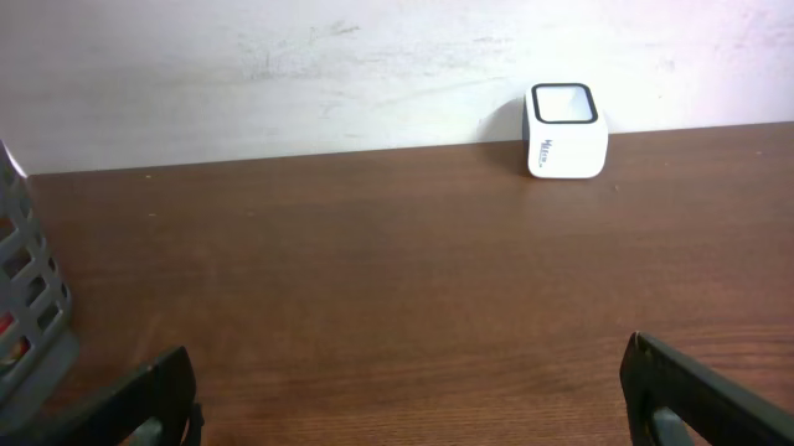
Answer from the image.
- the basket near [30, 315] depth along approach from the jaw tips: 12.4 centimetres
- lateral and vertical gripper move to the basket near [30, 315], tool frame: left by 22.6 centimetres and down by 8.6 centimetres
